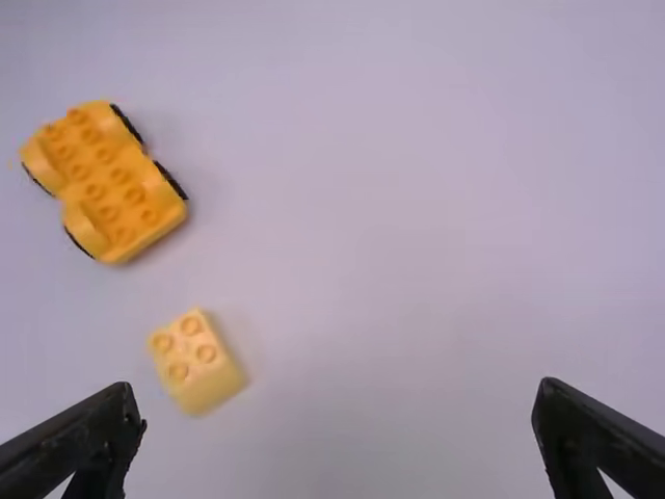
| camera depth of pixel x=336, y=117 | 26.4 cm |
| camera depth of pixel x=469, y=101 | 27.0 cm |
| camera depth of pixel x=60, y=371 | 22.0 cm |
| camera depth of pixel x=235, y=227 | 24.4 cm |
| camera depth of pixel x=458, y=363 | 22.6 cm |
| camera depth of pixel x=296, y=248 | 24.1 cm |
